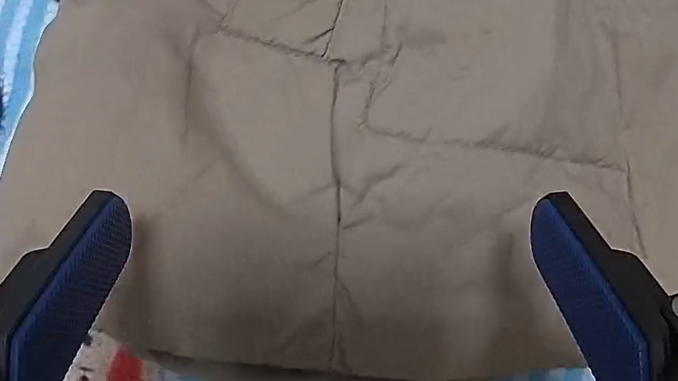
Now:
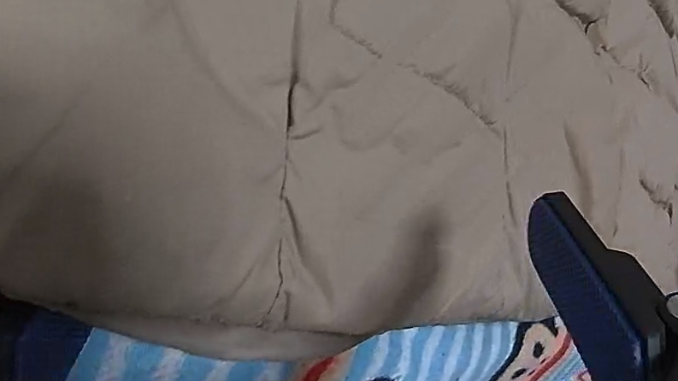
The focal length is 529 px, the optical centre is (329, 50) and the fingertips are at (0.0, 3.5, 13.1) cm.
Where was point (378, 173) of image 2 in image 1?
[432, 243]
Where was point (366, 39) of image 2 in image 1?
[404, 131]
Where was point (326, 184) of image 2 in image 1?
[378, 261]
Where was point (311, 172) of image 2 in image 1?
[359, 254]
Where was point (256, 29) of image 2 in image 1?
[299, 152]
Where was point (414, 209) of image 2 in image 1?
[480, 268]
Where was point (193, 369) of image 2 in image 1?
out of view
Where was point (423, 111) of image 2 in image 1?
[476, 178]
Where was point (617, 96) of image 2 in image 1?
out of view
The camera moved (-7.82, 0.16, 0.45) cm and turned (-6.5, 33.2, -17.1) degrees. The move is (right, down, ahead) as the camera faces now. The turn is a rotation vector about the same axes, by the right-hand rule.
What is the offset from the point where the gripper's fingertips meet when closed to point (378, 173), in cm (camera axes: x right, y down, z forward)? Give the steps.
In image 1: (432, 243)
Lens distortion: small
Corrected for the turn = (432, 243) rotated by (6.5, -33.2, 17.1) degrees = (61, 165)
Parallax in x = 61 - 378 = -317 px
Pixels from centre = 61 - 329 = -268 px
Depth = (focal length × move right - pixels from centre × move ahead) / parallax = (529 × (-7.82) - (-268) × 0.45) / (-317) = (-4136.78 - (-120.6)) / (-317) = -4016.18 / (-317) = 12.7 cm
Right of the camera = (x - centre x) × depth / focal length = (378 - 329) × 12.7 / 529 = 1.2 cm
Down from the camera = (y - centre y) × depth / focal length = (173 - 50) × 12.7 / 529 = 3.0 cm
Offset = (right, down, depth) - fingertips = (1.2, 3.0, 12.7) - (0.0, 3.5, 13.1) = (1.2, -0.5, -0.4) cm
Between the fingers? yes
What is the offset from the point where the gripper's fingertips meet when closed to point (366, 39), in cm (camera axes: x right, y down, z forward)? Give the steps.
In image 1: (404, 131)
Lens distortion: small
Corrected for the turn = (404, 131) rotated by (6.5, -33.2, 17.1) degrees = (65, 45)
Parallax in x = 65 - 366 = -301 px
Pixels from centre = 65 - 329 = -264 px
Depth = (focal length × move right - pixels from centre × move ahead) / parallax = (529 × (-7.82) - (-264) × 0.45) / (-301) = (-4136.78 - (-118.8)) / (-301) = -4017.98 / (-301) = 13.3 cm
Right of the camera = (x - centre x) × depth / focal length = (366 - 329) × 13.3 / 529 = 0.9 cm
Down from the camera = (y - centre y) × depth / focal length = (39 - 50) × 13.3 / 529 = -0.3 cm
Offset = (right, down, depth) - fingertips = (0.9, -0.3, 13.3) - (0.0, 3.5, 13.1) = (0.9, -3.8, 0.2) cm
Between the fingers? no
